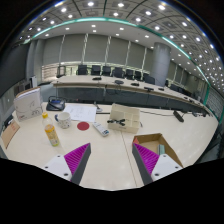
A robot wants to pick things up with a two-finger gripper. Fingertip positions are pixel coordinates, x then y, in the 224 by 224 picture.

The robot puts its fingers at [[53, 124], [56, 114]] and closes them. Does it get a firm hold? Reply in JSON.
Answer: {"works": false, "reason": "misses"}

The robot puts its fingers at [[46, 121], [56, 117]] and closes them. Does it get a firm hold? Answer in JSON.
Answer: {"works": false, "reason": "slips"}

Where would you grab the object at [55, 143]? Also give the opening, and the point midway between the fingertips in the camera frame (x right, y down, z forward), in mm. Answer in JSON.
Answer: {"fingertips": [[41, 122], [51, 117]], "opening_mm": 58, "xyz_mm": [-311, 39, 324]}

